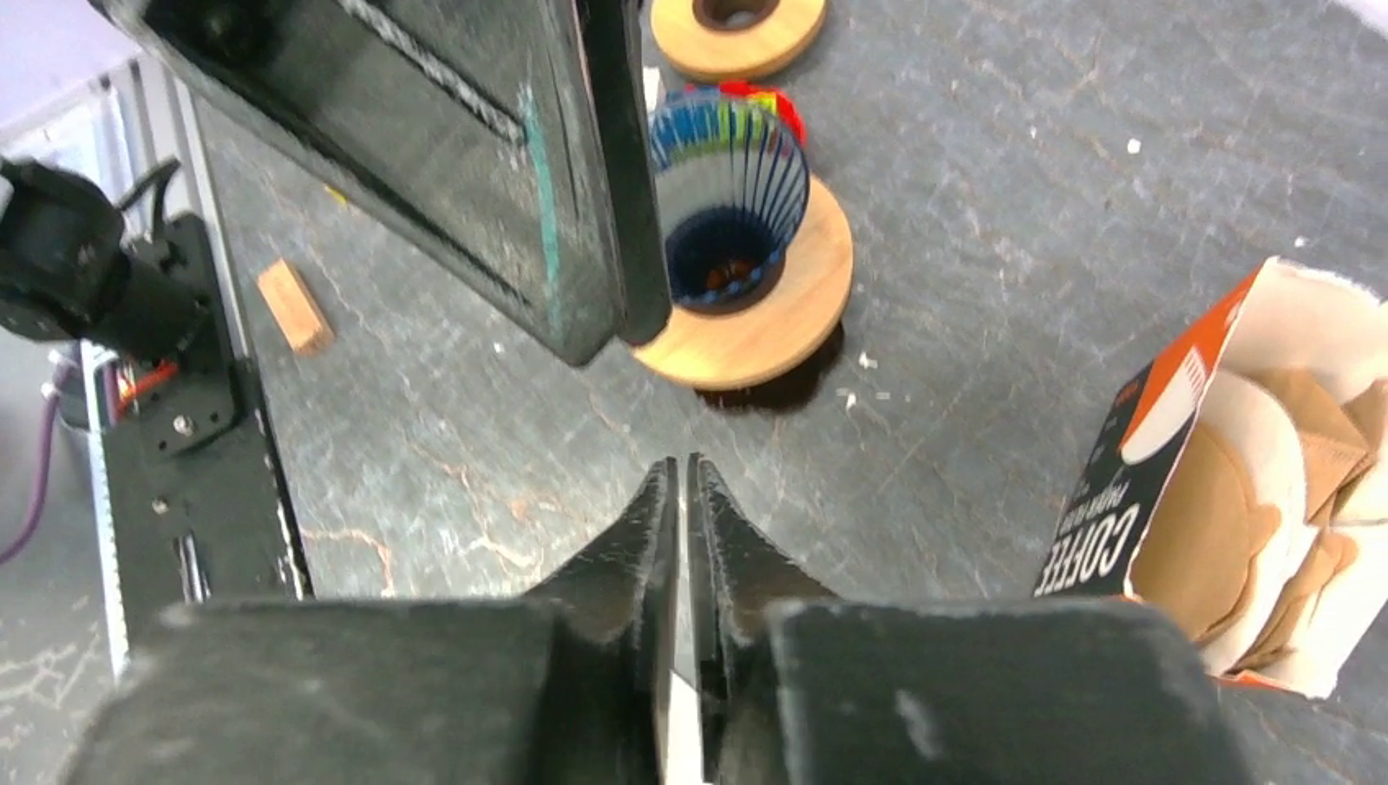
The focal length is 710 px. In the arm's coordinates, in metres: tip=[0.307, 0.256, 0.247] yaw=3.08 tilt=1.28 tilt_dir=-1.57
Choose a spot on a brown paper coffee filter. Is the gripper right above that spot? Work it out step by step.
Brown paper coffee filter: pixel (1333, 440)
Spot straight below the gripper: (779, 595)
Offset right in the picture ≈ 0.203 m
Offset up in the picture ≈ 0.036 m
Picture right, in the arm's axes = (cos(yaw), sin(yaw)) = (cos(3.08), sin(3.08)) = (-0.998, 0.062)
Picture up, in the arm's axes = (-sin(yaw), cos(yaw)) = (-0.062, -0.998)
Move = offset right · picture right + offset up · picture up = 0.203 · (-0.998, 0.062) + 0.036 · (-0.062, -0.998) = (-0.205, -0.023) m
New position = tip + move = (0.307, 0.256) + (-0.205, -0.023) = (0.102, 0.233) m
Length of the move = √((-0.205)² + (-0.023)²) = 0.206 m
Lined up (within 0.02 m)? 0.206 ≥ 0.02, so no
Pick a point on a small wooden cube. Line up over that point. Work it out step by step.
Small wooden cube: pixel (287, 295)
Spot straight below the gripper: (779, 595)
Offset right in the picture ≈ -0.326 m
Offset up in the picture ≈ 0.205 m
Picture right, in the arm's axes = (cos(yaw), sin(yaw)) = (cos(3.08), sin(3.08)) = (-0.998, 0.062)
Picture up, in the arm's axes = (-sin(yaw), cos(yaw)) = (-0.062, -0.998)
Move = offset right · picture right + offset up · picture up = -0.326 · (-0.998, 0.062) + 0.205 · (-0.062, -0.998) = (0.313, -0.225) m
New position = tip + move = (0.307, 0.256) + (0.313, -0.225) = (0.620, 0.031) m
Length of the move = √(0.313² + (-0.225)²) = 0.385 m
Lined up before moving (within 0.02 m)? 0.385 ≥ 0.02, so no
